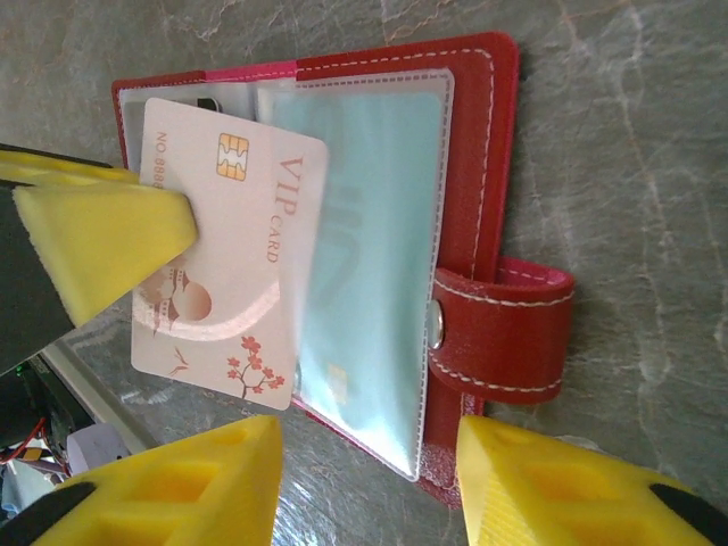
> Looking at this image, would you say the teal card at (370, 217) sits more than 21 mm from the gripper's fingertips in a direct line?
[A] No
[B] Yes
B
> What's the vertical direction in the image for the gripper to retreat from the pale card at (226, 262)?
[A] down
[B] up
A
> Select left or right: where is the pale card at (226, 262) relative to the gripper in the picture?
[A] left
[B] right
A
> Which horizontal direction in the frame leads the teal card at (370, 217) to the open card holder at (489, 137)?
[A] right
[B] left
A
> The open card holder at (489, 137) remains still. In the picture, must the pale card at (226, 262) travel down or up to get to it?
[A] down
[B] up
B
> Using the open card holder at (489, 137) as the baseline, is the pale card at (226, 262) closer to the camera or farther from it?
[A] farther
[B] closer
A
